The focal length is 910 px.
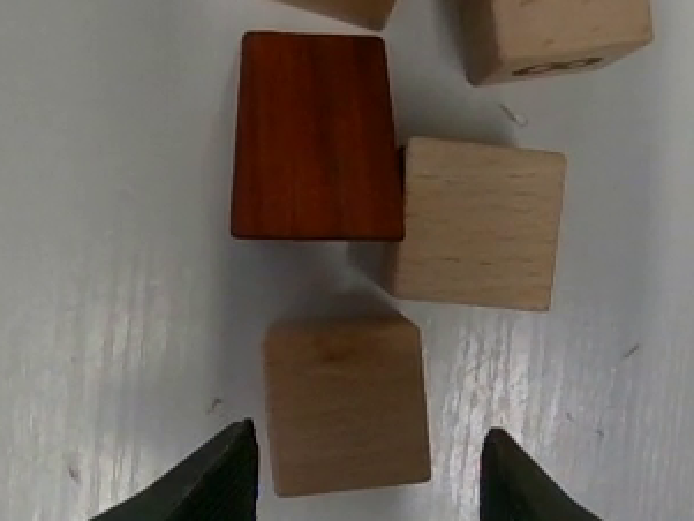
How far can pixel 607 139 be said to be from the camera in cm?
19.6

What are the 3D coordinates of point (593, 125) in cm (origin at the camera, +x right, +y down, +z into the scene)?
(5.3, -2.9, 19.5)

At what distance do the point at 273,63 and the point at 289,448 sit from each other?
0.072m

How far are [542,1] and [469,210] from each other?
1.57 inches

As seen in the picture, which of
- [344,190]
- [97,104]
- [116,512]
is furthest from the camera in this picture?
[97,104]

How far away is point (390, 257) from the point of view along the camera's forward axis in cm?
16.7

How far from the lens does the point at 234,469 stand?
0.129 m

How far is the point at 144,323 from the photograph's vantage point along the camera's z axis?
0.191 m

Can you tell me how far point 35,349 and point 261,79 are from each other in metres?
0.074

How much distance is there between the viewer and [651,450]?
19.9 centimetres

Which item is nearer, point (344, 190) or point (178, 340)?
point (344, 190)

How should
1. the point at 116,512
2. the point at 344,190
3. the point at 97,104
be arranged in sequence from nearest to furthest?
the point at 116,512 < the point at 344,190 < the point at 97,104

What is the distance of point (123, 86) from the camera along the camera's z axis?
19.0 cm

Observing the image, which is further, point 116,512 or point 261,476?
point 261,476

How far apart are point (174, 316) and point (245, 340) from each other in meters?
0.016

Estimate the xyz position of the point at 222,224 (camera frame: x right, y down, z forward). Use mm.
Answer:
(-26, -7, 192)

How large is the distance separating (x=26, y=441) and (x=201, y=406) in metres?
0.037

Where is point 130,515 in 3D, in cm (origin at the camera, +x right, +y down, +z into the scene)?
(-2.5, 2.9, 10.3)

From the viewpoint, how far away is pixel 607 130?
0.641ft

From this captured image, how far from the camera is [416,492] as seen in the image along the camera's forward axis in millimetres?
196

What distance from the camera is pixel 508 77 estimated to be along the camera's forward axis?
18.4cm

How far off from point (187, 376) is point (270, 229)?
4.9 centimetres

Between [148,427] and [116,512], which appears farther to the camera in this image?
[148,427]
